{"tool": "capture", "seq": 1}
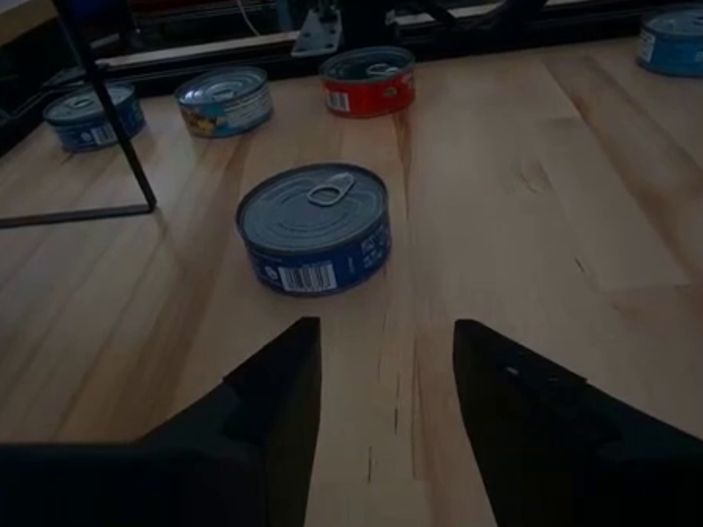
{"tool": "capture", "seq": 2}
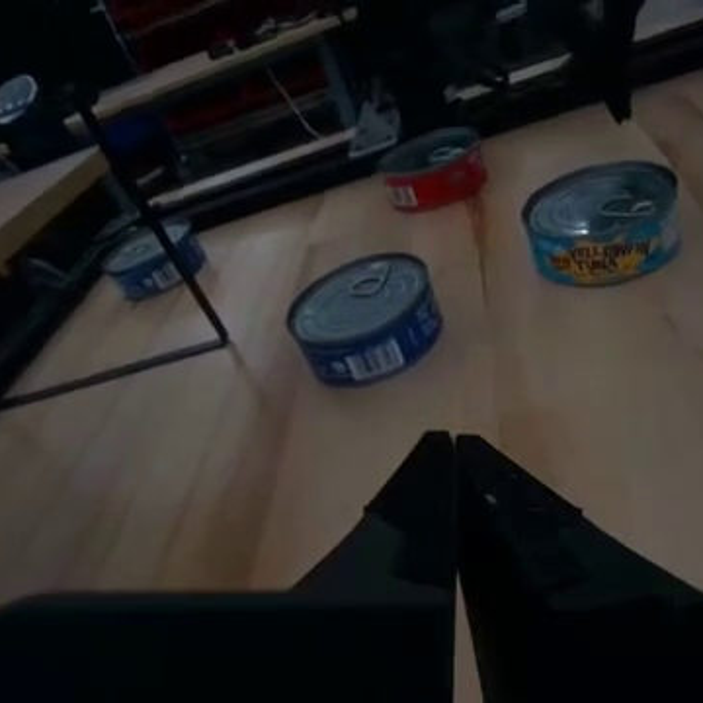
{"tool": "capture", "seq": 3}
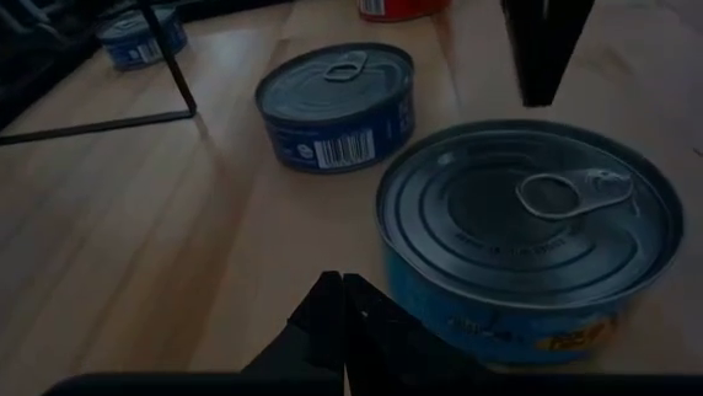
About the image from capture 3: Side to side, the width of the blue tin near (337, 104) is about 7.6 centimeters.
